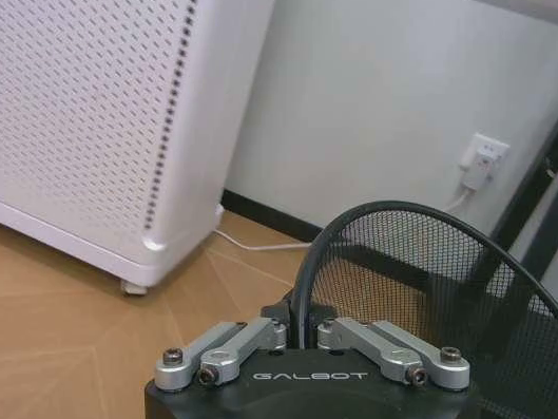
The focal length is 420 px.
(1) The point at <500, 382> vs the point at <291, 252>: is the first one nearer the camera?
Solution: Yes.
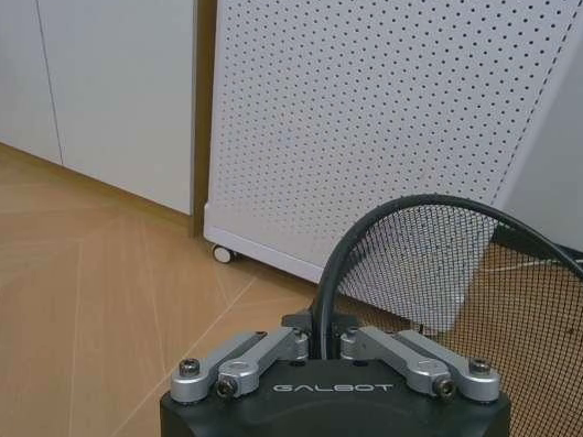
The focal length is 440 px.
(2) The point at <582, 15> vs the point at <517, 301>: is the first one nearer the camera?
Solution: Yes.
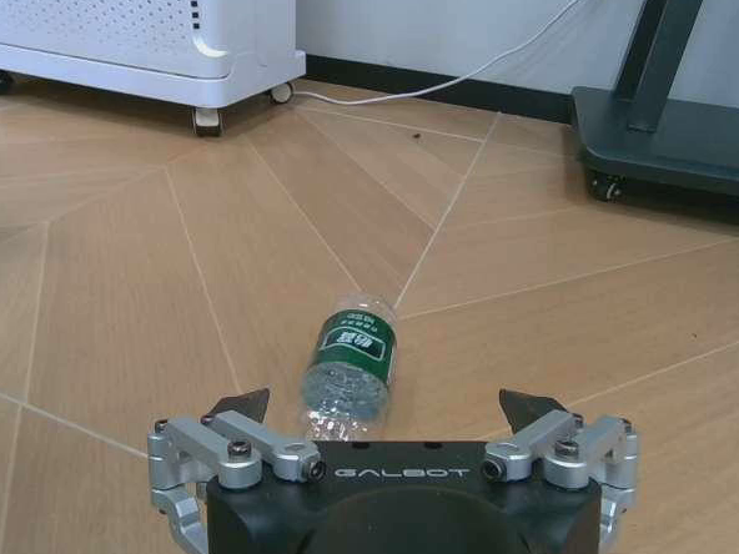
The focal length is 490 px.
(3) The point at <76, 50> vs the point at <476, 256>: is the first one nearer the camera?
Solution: No.
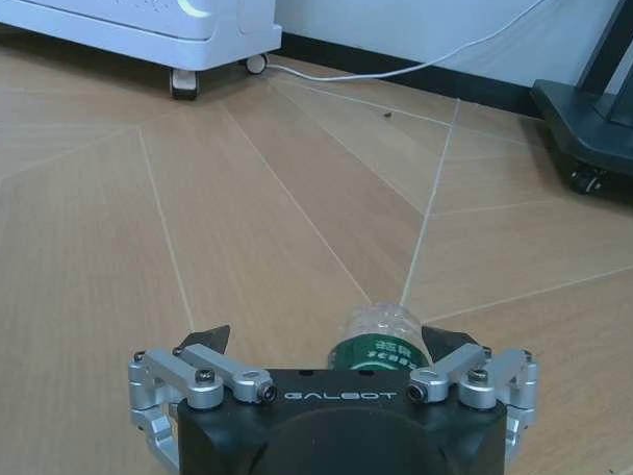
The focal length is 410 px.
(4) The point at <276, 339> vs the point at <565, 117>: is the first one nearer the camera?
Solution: Yes.
